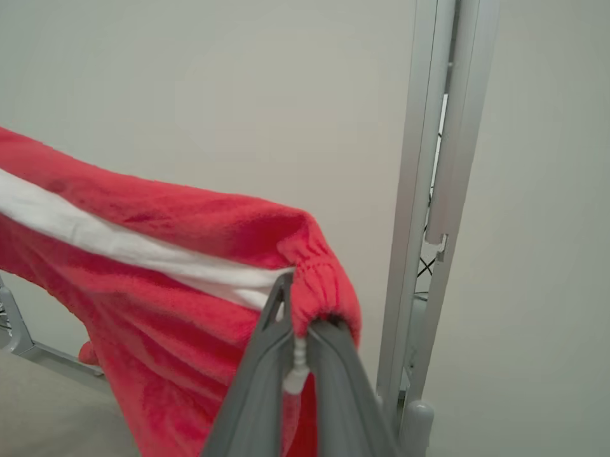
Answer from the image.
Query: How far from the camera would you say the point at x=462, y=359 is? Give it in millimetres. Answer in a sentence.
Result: Measured from the camera, the point at x=462, y=359 is 401 millimetres away.
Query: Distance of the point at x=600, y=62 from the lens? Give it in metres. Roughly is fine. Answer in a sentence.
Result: In camera coordinates, the point at x=600, y=62 has a depth of 0.27 metres.
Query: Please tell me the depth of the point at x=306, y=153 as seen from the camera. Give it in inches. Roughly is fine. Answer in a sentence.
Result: The estimated depth of the point at x=306, y=153 from the camera is 17 inches.
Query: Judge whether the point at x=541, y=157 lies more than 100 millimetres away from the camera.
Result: Yes.
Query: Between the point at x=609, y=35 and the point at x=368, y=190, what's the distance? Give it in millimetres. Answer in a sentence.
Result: The actual distance between the point at x=609, y=35 and the point at x=368, y=190 is close to 253 millimetres.
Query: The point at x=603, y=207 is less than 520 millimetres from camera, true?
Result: Yes.
